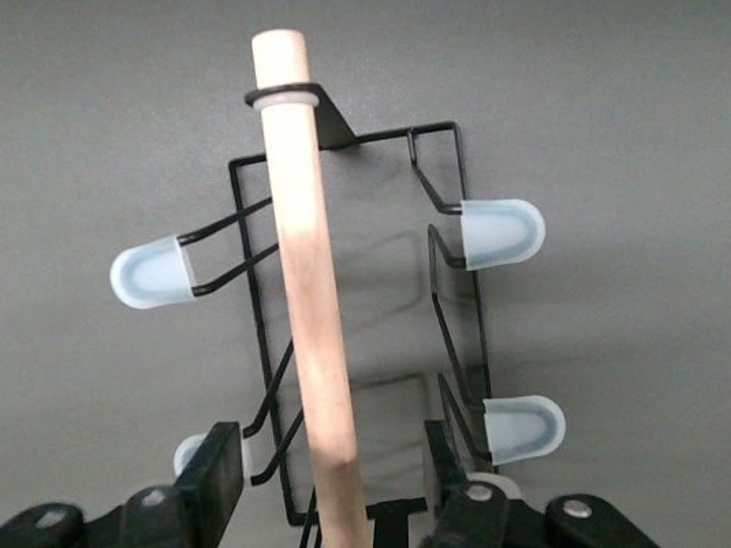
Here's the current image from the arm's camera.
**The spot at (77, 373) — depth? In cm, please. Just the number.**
32.3

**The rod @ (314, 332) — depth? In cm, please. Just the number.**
13.1

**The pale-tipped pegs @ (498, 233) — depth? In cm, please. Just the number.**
15.4

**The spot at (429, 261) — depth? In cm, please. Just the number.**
30.7

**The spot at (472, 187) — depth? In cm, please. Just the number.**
30.1

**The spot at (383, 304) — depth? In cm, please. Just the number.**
31.1

